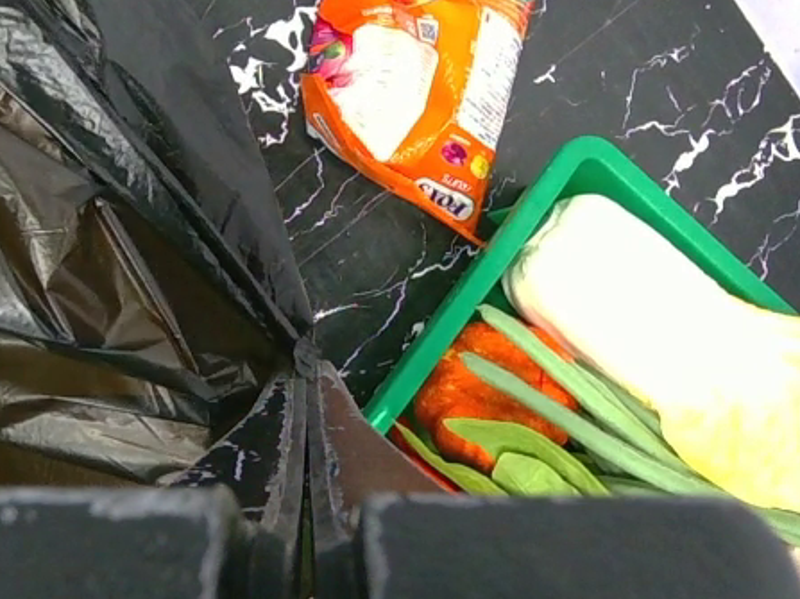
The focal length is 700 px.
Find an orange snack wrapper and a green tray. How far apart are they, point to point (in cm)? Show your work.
Orange snack wrapper: pixel (419, 38), depth ~ 34.0 cm
Green tray: pixel (589, 165), depth ~ 34.4 cm
Offset across the image ~ 10.4 cm
Depth offset = 34.4 - 34.0 = 0.4 cm
Straight-line distance = sqrt(offset across the image**2 + depth offset**2) = sqrt(10.4**2 + 0.4**2) = 10.4 cm
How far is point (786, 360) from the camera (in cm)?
32.5
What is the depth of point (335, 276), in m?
0.380
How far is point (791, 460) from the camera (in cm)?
31.3
